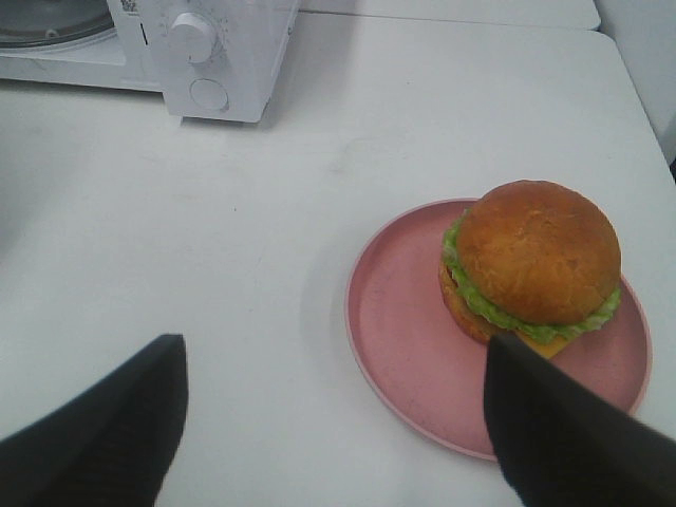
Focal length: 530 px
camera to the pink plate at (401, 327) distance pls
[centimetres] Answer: Approx. 38 cm
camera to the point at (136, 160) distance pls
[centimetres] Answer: Approx. 50 cm
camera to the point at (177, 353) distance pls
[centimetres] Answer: Approx. 11 cm
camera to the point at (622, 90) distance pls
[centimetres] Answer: Approx. 58 cm
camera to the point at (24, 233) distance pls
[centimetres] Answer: Approx. 44 cm
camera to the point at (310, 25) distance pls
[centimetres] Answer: Approx. 66 cm
